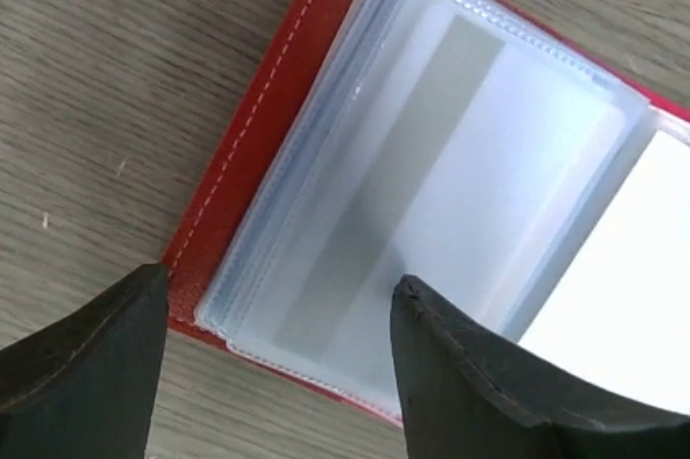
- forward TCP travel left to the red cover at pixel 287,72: 3.4 centimeters.
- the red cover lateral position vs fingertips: Right by 0.3 centimeters.
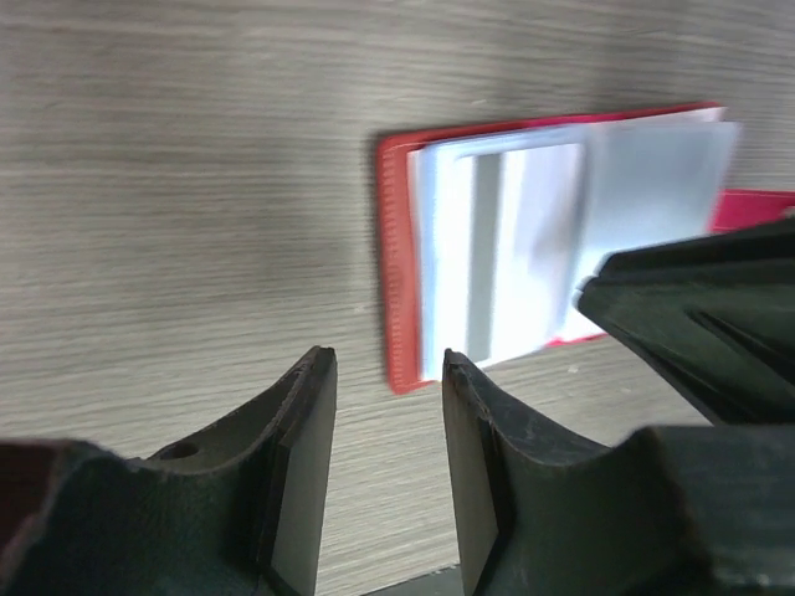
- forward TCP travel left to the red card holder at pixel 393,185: 5.5 centimeters.
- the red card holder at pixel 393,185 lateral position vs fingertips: Right by 0.2 centimeters.
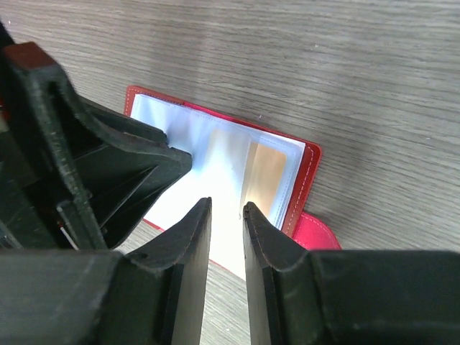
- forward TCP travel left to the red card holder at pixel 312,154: 2.7 centimeters.
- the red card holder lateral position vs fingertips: Right by 4.8 centimeters.
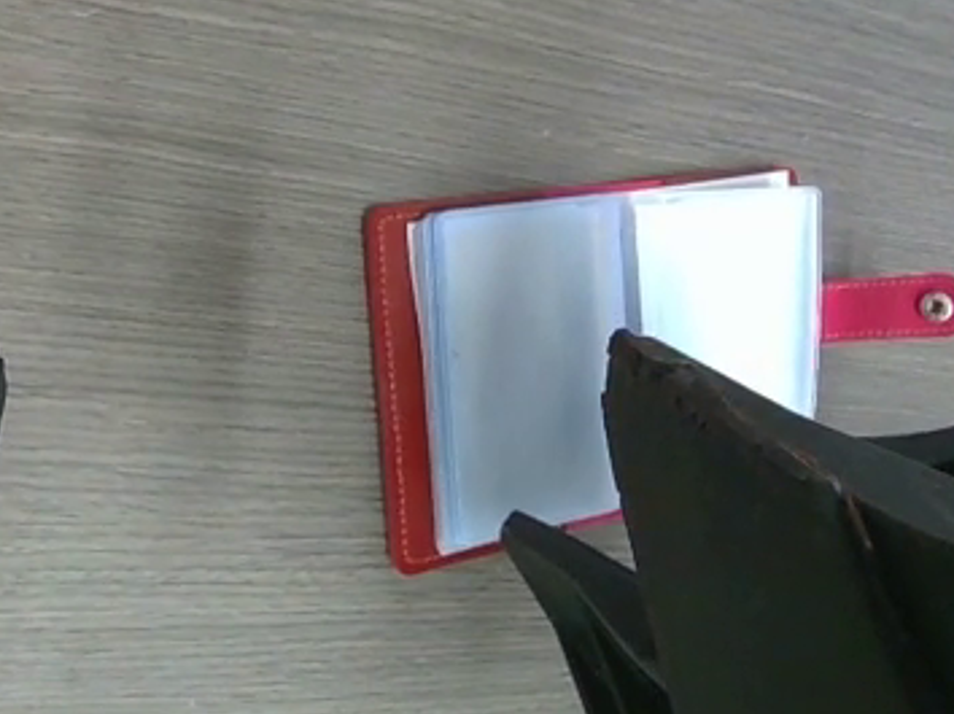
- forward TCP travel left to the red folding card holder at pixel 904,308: 11.9 centimeters.
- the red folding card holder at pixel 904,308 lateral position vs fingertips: Right by 19.6 centimeters.
